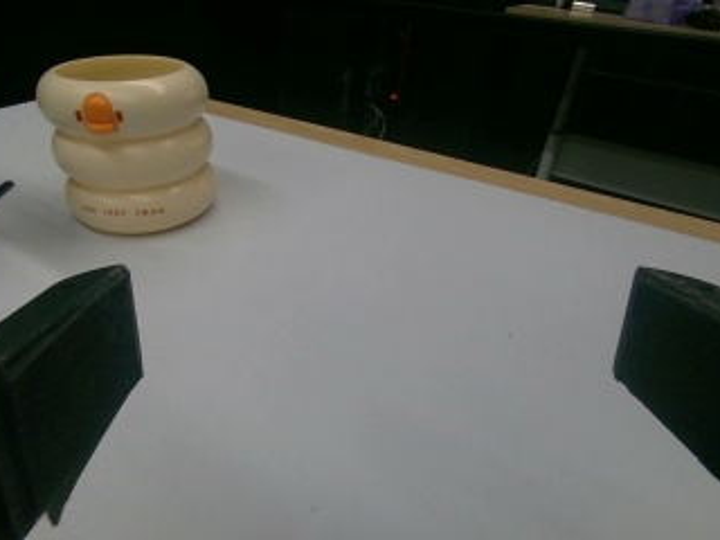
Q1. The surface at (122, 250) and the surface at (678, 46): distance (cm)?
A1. 102.7 cm

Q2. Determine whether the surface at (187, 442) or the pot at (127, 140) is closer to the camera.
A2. the surface at (187, 442)

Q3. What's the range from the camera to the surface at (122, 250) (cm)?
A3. 30.3 cm

